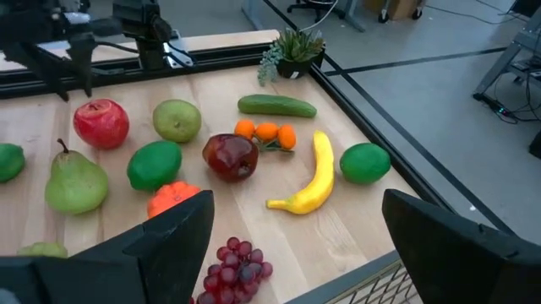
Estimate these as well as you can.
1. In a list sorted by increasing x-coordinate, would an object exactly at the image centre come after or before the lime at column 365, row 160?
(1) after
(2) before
(2) before
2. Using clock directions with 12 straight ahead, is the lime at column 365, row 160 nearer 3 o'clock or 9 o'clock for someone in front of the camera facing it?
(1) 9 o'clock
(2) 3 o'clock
(1) 9 o'clock
